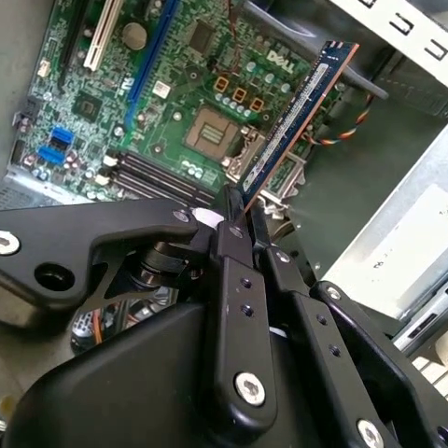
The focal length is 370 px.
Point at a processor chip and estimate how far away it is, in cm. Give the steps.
Position in the image: (212, 134)
Endpoints: (192, 124), (231, 143)
Size in pixels = √((231 - 192)² + (143 - 124)²) = 43 px
Physical size ≈ 4.0 cm
Depth = focal length · physical size / size in pixels = 370 · 4.0 / 43 = 34.4 cm
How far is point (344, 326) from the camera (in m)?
0.106
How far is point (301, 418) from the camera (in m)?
0.070
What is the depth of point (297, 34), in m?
0.181
